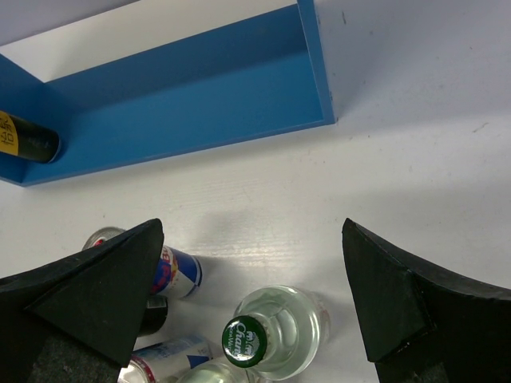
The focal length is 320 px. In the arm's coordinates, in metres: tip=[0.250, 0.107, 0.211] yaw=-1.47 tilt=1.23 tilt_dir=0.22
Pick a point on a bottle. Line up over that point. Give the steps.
Bottle: at (275, 333)
Where the gripper would land: (321, 268)
Offset right in the picture ≈ -0.005 m
Offset up in the picture ≈ -0.051 m
Picture right, in the arm's axes = (cos(yaw), sin(yaw)) = (cos(-1.47), sin(-1.47)) = (0.101, -0.995)
Picture up, in the arm's axes = (-sin(yaw), cos(yaw)) = (0.995, 0.101)
Move = offset right * picture right + offset up * picture up = -0.005 * (0.101, -0.995) + (-0.051) * (0.995, 0.101) = (-0.051, 0.000) m
New position = tip + move = (0.250, 0.107) + (-0.051, 0.000) = (0.199, 0.107) m
Length of the move = sqrt((-0.051)^2 + 0.000^2) = 0.051 m
Lined up before the move (within 0.02 m)? 0.051 >= 0.02, so no
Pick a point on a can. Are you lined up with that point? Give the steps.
Can: at (162, 362)
Where the gripper would land: (321, 268)
Offset right in the picture ≈ -0.124 m
Offset up in the picture ≈ -0.083 m
Picture right, in the arm's axes = (cos(yaw), sin(yaw)) = (cos(-1.47), sin(-1.47)) = (0.101, -0.995)
Picture up, in the arm's axes = (-sin(yaw), cos(yaw)) = (0.995, 0.101)
Move = offset right * picture right + offset up * picture up = -0.124 * (0.101, -0.995) + (-0.083) * (0.995, 0.101) = (-0.095, 0.115) m
New position = tip + move = (0.250, 0.107) + (-0.095, 0.115) = (0.155, 0.222) m
Length of the move = sqrt((-0.095)^2 + 0.115^2) = 0.149 m
Lined up (within 0.02 m)? 0.149 >= 0.02, so no
